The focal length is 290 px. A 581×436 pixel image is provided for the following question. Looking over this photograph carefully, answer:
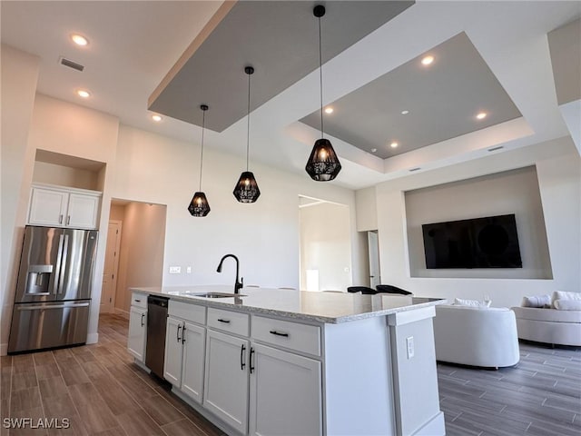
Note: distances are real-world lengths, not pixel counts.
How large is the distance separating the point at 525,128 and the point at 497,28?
3135 mm

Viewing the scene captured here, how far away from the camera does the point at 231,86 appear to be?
3.32 m

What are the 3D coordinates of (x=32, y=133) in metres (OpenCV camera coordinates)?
(-3.62, -1.19, 4.11)

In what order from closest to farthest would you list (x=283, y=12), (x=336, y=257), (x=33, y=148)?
(x=283, y=12)
(x=33, y=148)
(x=336, y=257)

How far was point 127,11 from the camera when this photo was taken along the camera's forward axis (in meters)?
2.85

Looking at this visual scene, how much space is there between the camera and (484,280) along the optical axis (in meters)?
6.14

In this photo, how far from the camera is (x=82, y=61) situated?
352cm

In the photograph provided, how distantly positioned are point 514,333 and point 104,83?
19.9 feet

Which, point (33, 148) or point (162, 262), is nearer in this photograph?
point (33, 148)

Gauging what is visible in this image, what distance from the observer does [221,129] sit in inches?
173

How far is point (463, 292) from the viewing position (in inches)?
252

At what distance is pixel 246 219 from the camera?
6.36m

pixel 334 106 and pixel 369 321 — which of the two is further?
pixel 334 106

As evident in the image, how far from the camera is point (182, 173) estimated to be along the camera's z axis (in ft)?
18.3

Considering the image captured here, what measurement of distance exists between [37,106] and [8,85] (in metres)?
0.92

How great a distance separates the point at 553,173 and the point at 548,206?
25.0 inches

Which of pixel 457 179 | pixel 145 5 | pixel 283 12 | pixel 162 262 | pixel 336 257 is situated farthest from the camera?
pixel 336 257

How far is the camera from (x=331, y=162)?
2422 millimetres

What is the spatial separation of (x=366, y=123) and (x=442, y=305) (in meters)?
3.39

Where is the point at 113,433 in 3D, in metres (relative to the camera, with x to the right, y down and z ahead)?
(-1.22, 1.48, 2.02)

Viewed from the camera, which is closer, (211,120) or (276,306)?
(276,306)

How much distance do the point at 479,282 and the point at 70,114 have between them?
8.07 metres

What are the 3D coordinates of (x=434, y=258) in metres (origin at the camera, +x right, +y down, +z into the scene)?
(3.49, 0.98, 7.12)
